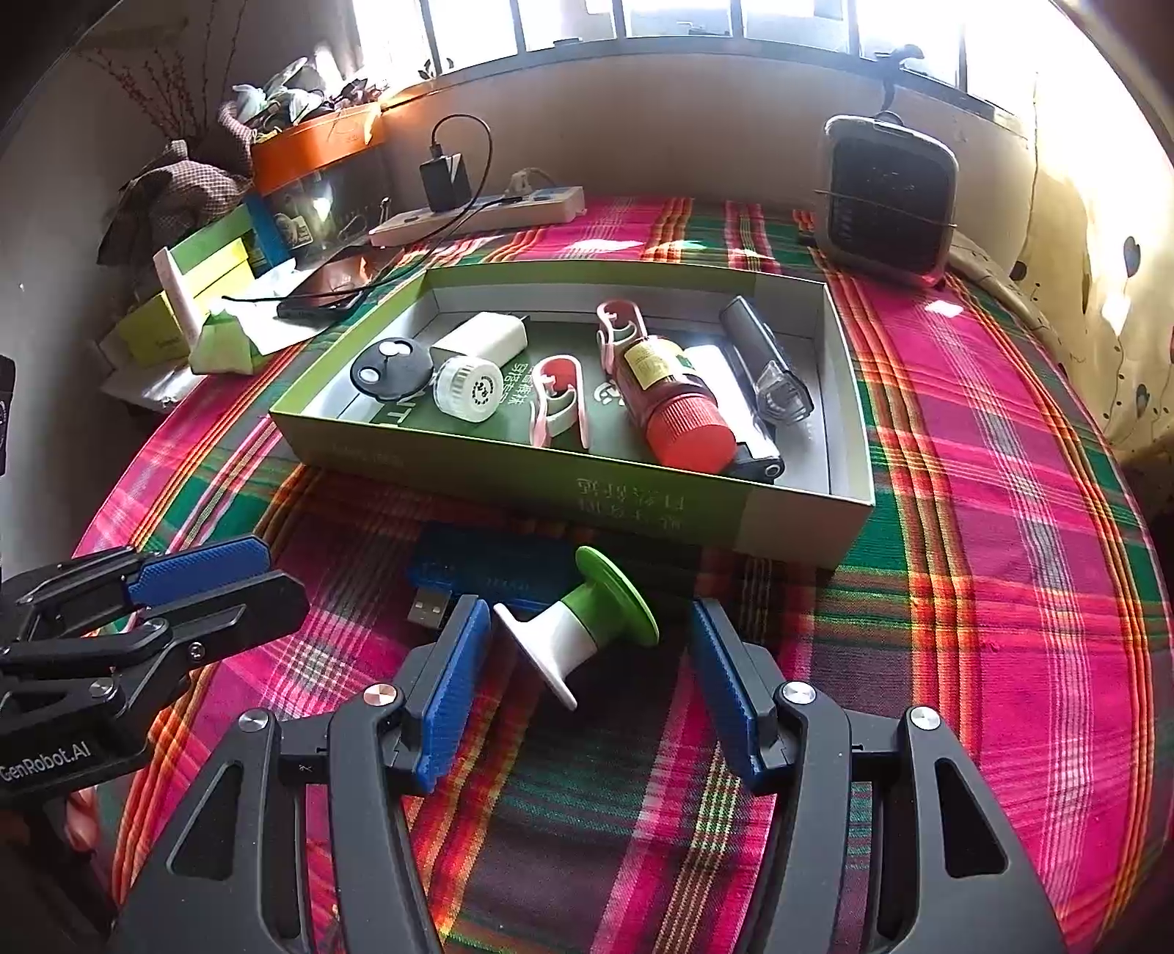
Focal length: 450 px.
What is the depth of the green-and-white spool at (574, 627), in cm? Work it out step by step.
Actual size ≈ 2.9 cm
Edges: (531, 660), (632, 585)
Apparent size = √((632 - 531)² + (660 - 585)²) = 126 px
Distance from the camera = focal length · actual size / apparent size = 450 · 2.9 / 126 = 10.4 cm
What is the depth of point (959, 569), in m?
0.121
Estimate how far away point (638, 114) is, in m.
0.399
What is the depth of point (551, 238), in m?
0.362
